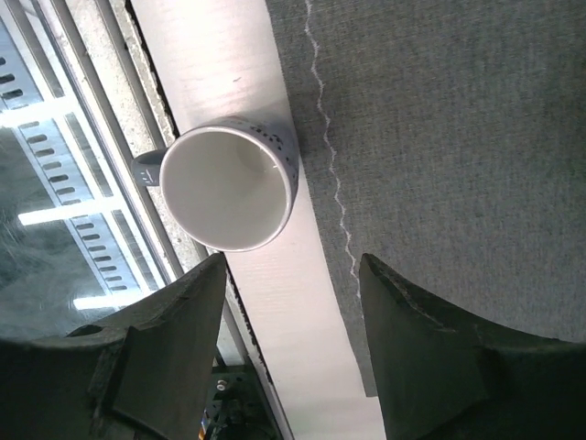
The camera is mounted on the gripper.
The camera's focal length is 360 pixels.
What's the left-right separation from the fingertips to the stitched grey placemat at column 438, row 109 (centimetres)?
9.4cm to the right

gripper pushed 5cm where it points... still short of the stitched grey placemat at column 438, row 109? Yes or no?
Yes

